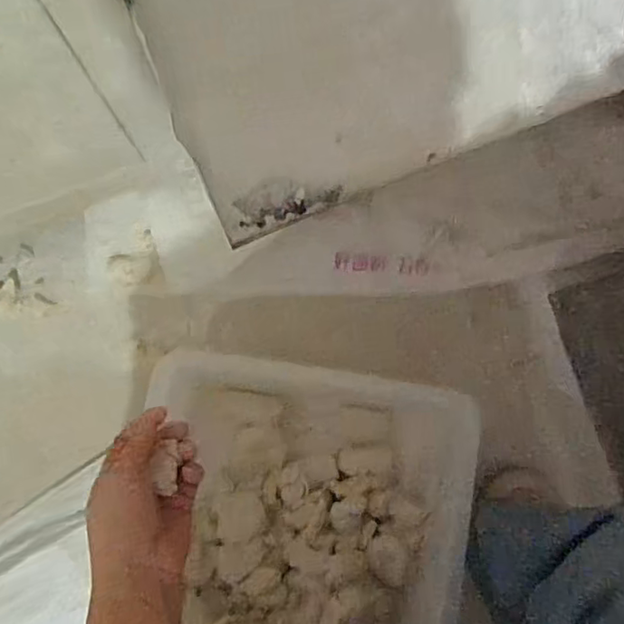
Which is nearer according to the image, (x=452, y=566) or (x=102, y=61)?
(x=102, y=61)

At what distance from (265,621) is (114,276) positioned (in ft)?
1.36

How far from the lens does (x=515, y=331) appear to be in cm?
74.0

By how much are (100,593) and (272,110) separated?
1.144 feet

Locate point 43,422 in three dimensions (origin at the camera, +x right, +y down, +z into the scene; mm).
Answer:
(-312, 130, 710)

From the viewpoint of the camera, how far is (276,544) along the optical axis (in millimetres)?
644

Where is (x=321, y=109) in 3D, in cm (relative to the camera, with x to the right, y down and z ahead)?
(0.8, -14.3, 44.7)

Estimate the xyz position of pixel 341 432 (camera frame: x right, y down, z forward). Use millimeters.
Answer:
(34, 138, 680)

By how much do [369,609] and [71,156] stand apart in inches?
20.80

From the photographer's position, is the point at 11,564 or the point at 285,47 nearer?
the point at 285,47

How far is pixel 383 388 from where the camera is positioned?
0.68 meters

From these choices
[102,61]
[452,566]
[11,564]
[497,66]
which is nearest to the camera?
[102,61]

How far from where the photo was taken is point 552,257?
727mm

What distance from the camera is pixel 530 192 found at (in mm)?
723

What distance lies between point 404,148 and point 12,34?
0.26 m

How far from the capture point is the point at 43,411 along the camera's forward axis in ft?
2.33

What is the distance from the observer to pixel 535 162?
2.355ft

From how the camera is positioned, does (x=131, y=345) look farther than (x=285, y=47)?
Yes

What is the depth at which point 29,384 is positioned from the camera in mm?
710

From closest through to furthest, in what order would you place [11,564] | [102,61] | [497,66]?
[102,61] < [497,66] < [11,564]

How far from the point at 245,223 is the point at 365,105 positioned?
122 mm

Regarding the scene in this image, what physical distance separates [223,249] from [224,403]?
17.6 centimetres

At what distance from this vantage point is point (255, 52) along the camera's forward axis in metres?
0.43
